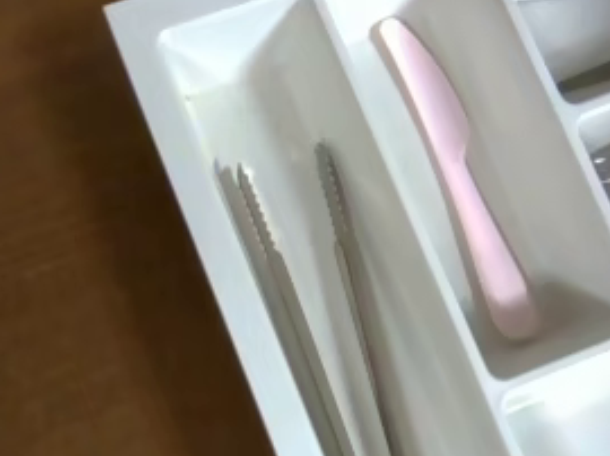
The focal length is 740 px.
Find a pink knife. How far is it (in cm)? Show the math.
Pixel: (428, 89)
Edges: (401, 23), (526, 338)
Apparent size = sqrt((526 - 401)^2 + (338 - 23)^2) = 339 px
Physical size ≈ 17.1 cm
Distance from the camera = focal length * physical size / apparent size = 740 * 17.1 / 339 = 37.3 cm
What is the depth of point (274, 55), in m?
0.359
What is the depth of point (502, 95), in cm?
35.0
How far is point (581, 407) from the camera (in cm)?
35.5
